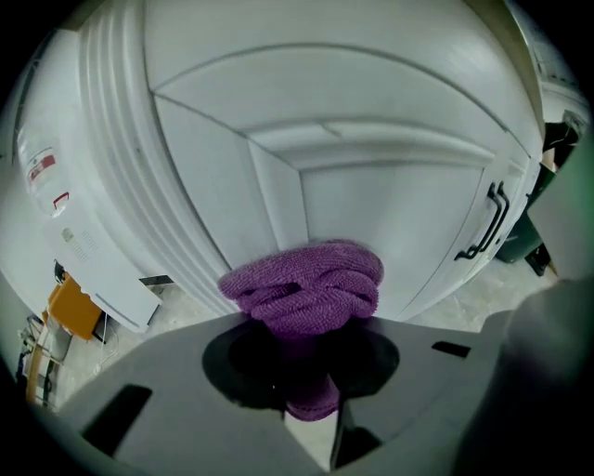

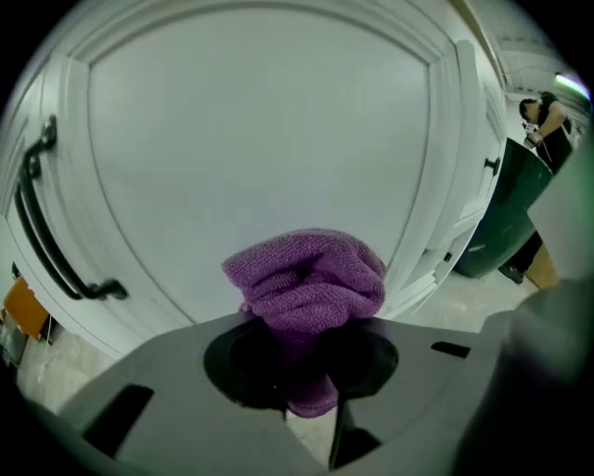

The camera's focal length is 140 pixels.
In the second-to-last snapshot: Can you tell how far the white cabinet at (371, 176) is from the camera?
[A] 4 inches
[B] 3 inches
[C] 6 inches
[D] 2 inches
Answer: B
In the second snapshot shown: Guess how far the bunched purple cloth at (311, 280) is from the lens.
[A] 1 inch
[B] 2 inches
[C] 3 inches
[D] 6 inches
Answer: C
